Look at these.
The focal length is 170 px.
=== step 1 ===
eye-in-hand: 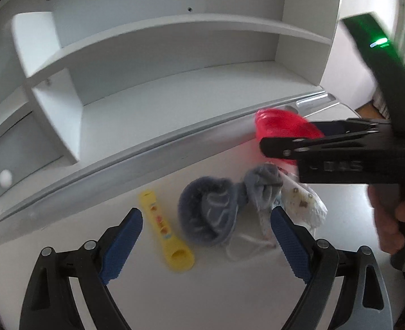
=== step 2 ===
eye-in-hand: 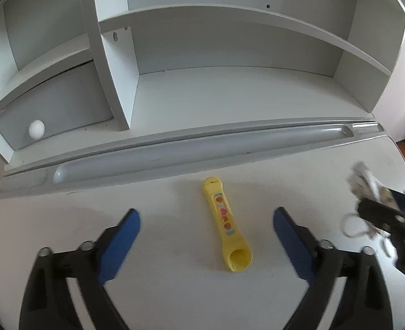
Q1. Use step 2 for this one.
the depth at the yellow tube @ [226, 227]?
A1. Looks like 12.0 cm.

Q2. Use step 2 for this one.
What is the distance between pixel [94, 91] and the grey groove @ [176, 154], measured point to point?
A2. They're about 11.6 cm apart.

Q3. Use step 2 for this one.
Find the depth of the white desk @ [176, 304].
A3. Close to 9.5 cm.

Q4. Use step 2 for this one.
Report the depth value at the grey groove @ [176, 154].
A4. Roughly 17.0 cm.

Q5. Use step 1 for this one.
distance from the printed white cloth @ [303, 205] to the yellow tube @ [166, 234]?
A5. Straight line: 11.5 cm.

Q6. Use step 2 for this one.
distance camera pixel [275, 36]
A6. 24.4 cm from the camera.

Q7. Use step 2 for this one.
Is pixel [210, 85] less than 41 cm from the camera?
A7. Yes

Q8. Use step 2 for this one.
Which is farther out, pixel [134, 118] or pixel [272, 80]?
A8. Pixel [272, 80] sits farther back.

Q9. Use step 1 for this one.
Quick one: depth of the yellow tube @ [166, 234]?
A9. 12.7 cm or so.

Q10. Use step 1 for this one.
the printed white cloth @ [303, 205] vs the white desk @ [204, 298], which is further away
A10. The more distant is the printed white cloth.

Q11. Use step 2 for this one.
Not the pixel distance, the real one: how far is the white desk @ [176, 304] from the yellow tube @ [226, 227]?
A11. It's about 7.1 cm.

